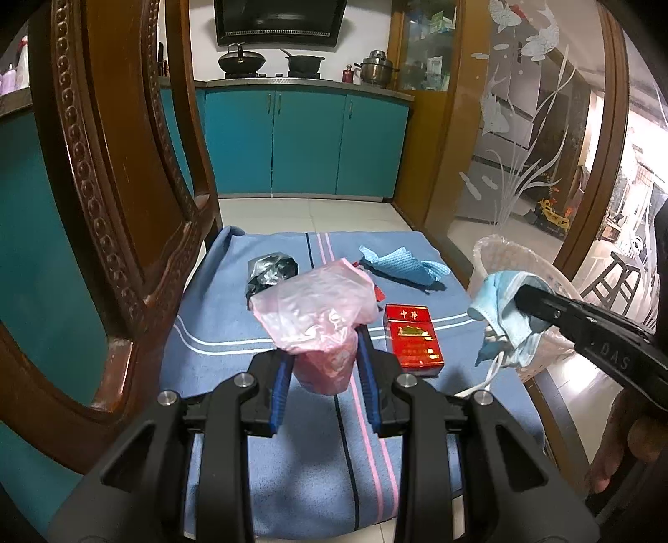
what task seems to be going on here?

clearing trash off a chair

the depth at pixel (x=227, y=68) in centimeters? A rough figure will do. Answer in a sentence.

The distance from the camera to pixel (x=227, y=68) comes out to 117 cm.

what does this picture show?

a gripper holds a crumpled pink plastic bag over a chair with a blue cover and some scattered items, while a second gripper on the right holds a light blue cloth-like item near a bin, with teal kitchen cabinets behind.

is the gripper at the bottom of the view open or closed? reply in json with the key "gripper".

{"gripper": "closed"}

